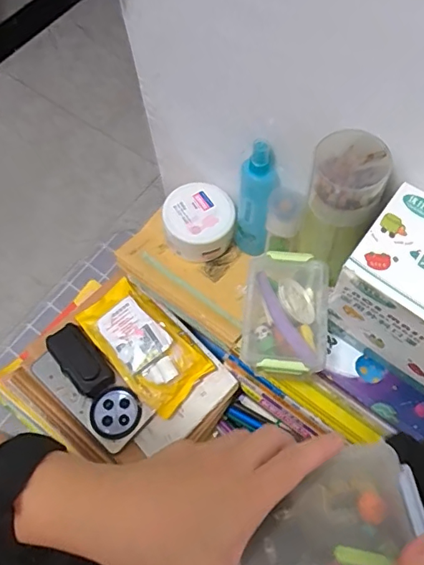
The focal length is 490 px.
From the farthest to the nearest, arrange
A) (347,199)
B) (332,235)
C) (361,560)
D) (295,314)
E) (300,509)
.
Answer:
1. (295,314)
2. (332,235)
3. (347,199)
4. (300,509)
5. (361,560)

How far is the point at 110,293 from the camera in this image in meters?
0.731

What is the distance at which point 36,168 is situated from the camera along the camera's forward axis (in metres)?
1.562

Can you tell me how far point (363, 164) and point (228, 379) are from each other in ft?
1.270

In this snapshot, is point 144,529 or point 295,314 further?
point 295,314

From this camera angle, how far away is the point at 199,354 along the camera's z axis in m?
0.671

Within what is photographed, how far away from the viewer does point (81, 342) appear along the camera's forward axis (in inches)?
27.48

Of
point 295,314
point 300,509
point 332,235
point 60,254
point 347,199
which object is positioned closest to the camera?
point 300,509

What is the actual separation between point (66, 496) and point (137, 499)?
1.39 inches

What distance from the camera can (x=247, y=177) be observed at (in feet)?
1.753

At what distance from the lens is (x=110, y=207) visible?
4.832ft

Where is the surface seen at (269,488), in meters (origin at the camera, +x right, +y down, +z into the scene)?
(0.033, 0.115, 0.285)

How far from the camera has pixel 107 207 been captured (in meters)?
1.475

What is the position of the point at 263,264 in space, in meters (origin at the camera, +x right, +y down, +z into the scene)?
(0.055, -0.020, 0.514)

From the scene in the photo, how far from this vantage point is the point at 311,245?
19.23 inches

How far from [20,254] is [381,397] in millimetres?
1288

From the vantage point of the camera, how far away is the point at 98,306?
72.2 centimetres

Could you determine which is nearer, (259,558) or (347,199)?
(259,558)

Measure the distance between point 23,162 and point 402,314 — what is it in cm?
147.6

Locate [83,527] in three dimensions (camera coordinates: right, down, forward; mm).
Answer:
(-63, 120, 255)

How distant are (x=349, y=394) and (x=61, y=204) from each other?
1226 mm

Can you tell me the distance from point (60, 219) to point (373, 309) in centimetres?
126.7

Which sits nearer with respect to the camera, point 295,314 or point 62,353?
point 295,314
